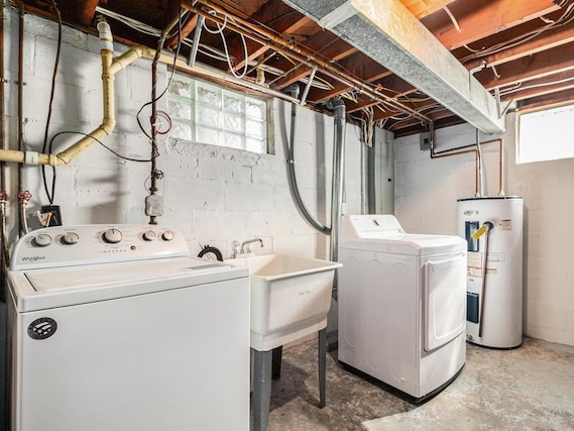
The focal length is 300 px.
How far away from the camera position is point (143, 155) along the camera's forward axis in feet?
6.02

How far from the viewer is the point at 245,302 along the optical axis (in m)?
1.22

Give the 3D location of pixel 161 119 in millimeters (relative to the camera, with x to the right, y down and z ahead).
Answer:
(-769, -591, 1902)

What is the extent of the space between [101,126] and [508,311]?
3.19 m

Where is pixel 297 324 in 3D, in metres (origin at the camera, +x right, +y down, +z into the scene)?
(0.06, 0.59, 1.63)

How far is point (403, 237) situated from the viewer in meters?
2.34

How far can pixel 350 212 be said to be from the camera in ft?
10.0

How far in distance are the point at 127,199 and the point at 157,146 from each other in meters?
0.37

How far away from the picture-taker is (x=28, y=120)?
5.00 ft

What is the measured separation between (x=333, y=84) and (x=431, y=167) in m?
1.58

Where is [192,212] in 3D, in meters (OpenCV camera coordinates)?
(-0.61, -0.02, 2.00)

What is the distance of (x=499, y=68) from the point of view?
7.32ft

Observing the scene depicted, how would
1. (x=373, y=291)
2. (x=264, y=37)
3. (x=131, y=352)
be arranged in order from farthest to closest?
(x=373, y=291) → (x=264, y=37) → (x=131, y=352)

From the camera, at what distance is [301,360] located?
7.79 ft

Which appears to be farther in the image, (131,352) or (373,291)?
(373,291)

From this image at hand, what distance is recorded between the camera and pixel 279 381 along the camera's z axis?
2.11 meters

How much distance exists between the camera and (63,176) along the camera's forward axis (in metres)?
1.59

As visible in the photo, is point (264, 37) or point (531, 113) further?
point (531, 113)

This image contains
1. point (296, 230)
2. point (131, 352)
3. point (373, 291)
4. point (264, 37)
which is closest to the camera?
point (131, 352)

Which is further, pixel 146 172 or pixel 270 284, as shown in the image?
pixel 146 172

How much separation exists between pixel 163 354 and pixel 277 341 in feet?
2.15

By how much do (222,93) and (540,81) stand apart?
2.51 m

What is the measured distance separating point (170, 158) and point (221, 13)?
0.86m
